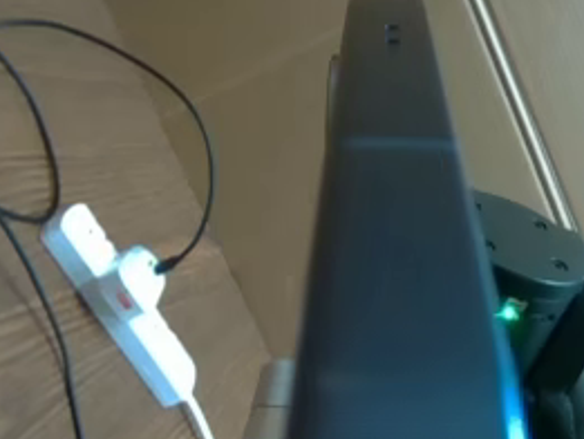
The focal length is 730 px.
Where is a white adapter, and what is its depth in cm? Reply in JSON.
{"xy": [119, 283], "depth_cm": 62.1}
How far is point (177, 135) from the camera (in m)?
0.99
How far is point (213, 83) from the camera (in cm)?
97.5
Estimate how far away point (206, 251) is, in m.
0.95
